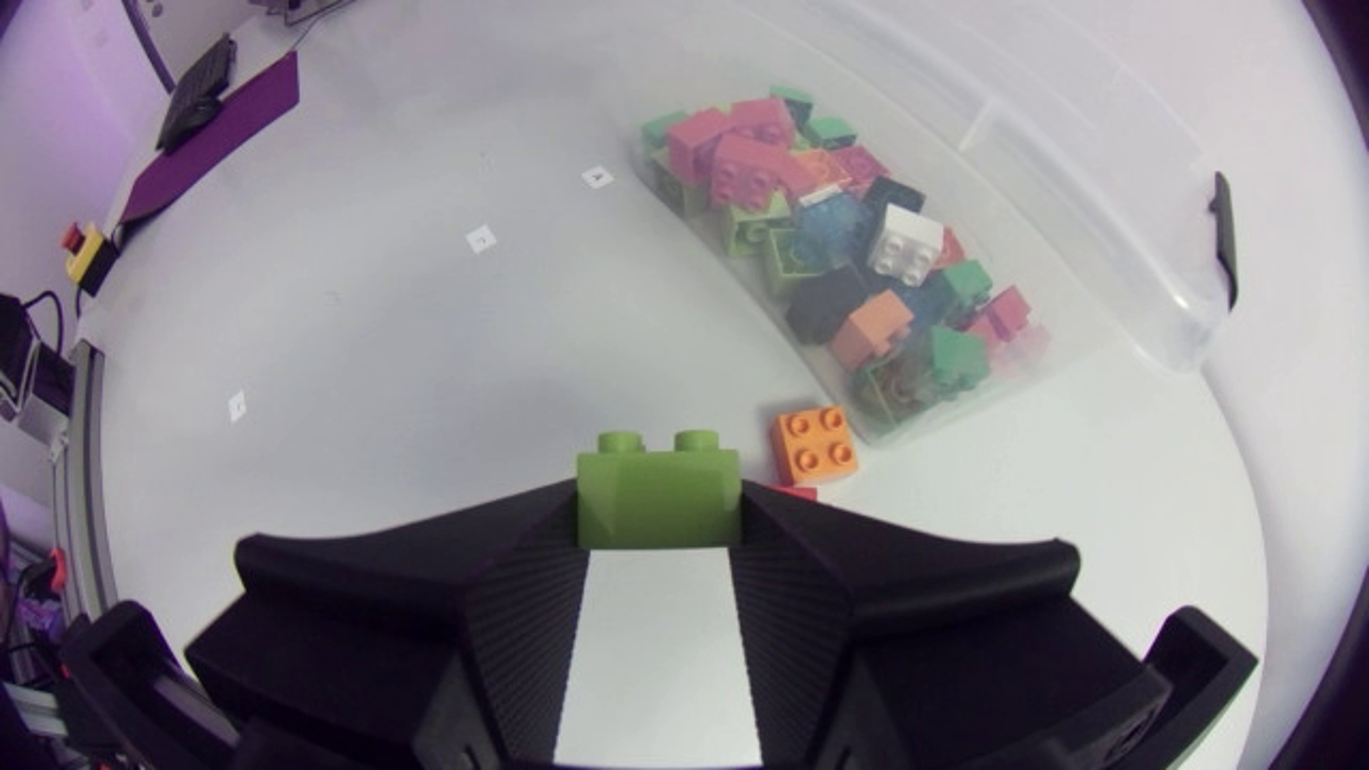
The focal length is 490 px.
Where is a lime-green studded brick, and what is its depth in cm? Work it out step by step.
Position in the image: (657, 486)
Endpoints: (576, 489), (741, 489)
Apparent size = 741 - 576 = 165 px
Physical size ≈ 3.2 cm
Depth = focal length · physical size / apparent size = 490 · 3.2 / 165 = 9.5 cm
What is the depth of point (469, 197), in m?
0.290
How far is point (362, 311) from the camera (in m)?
0.251
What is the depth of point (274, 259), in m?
0.271
